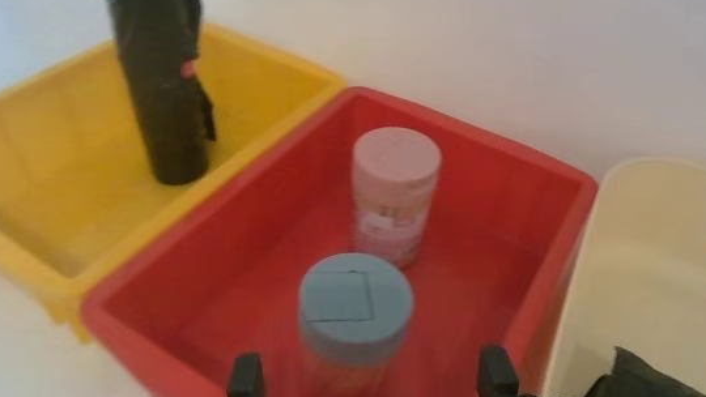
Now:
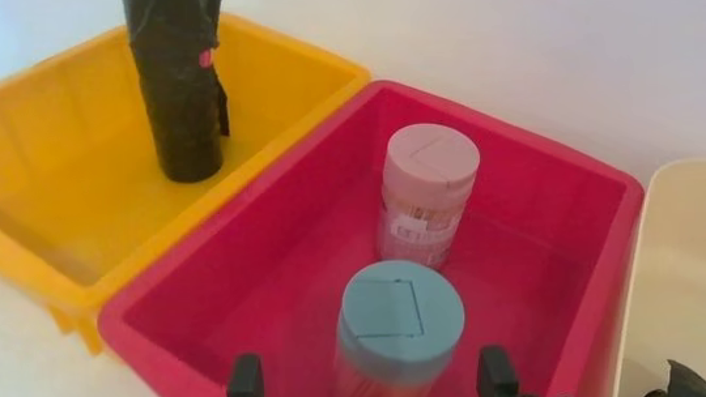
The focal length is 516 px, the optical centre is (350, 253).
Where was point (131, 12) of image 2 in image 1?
[117, 27]
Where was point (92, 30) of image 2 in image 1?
[90, 42]
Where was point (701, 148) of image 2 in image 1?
[663, 148]
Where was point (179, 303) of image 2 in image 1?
[158, 294]
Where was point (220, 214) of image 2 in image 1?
[196, 213]
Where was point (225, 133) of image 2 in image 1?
[212, 139]
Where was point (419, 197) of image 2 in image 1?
[383, 196]
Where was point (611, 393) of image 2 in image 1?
[545, 373]
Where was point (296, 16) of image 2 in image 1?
[282, 26]
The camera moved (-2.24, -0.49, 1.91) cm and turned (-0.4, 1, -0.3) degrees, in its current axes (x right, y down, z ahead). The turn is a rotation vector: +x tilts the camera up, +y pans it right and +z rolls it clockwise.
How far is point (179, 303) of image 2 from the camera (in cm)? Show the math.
In image 1: (158, 294)
Lens distortion: small
Corrected for the turn = (158, 294) rotated by (0.4, -1, 0.3) degrees = (148, 290)
Parallax in x = 148 - 179 = -31 px
Pixels from centre = 148 - 350 = -202 px
Depth = (focal length * move right - pixels from centre * move ahead) / parallax = (516 * (-2.24) - (-202) * 1.91) / (-31) = (-1155.84 - (-385.82)) / (-31) = -770.02 / (-31) = 24.8 cm
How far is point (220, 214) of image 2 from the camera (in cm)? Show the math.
In image 1: (196, 213)
Lens distortion: small
Corrected for the turn = (196, 213) rotated by (0.4, -1, 0.3) degrees = (186, 208)
Parallax in x = 186 - 220 = -34 px
Pixels from centre = 186 - 350 = -164 px
Depth = (focal length * move right - pixels from centre * move ahead) / parallax = (516 * (-2.24) - (-164) * 1.91) / (-34) = (-1155.84 - (-313.24)) / (-34) = -842.6 / (-34) = 24.8 cm
